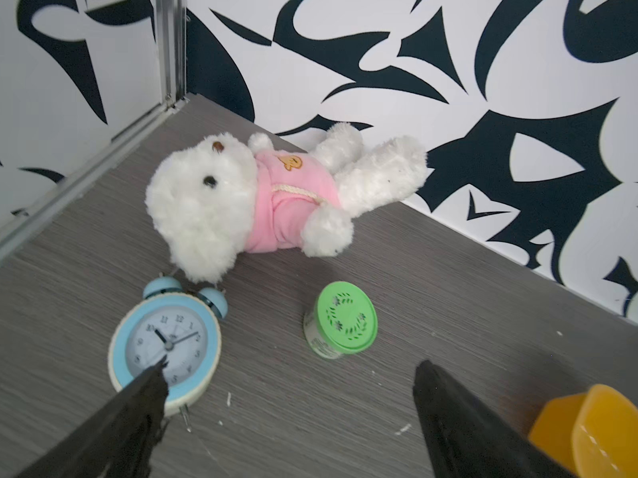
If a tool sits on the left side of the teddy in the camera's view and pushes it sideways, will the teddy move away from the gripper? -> No.
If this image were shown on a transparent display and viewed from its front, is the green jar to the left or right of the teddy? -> Right.
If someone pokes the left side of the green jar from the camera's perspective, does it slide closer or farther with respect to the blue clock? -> Farther.
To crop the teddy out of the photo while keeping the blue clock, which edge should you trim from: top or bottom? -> Top.
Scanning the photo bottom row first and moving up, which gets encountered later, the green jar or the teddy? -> The teddy.
